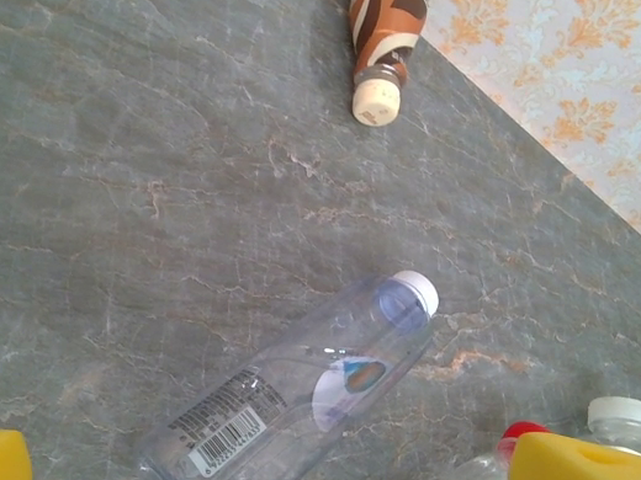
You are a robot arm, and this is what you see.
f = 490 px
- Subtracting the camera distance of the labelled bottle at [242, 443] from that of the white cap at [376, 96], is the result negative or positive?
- Positive
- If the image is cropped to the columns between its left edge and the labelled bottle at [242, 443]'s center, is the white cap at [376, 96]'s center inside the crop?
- No
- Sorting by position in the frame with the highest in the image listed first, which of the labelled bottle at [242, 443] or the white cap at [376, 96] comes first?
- The white cap
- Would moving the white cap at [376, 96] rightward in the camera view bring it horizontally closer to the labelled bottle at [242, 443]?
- No
